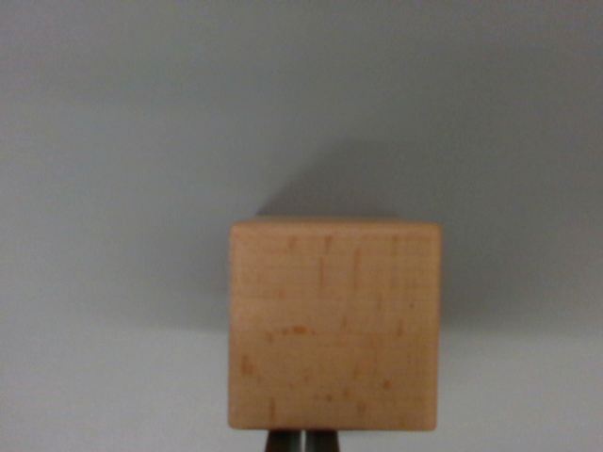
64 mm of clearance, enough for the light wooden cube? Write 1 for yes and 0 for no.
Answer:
1
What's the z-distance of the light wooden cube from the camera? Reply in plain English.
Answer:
The distance from the camera to the light wooden cube is 113 mm.
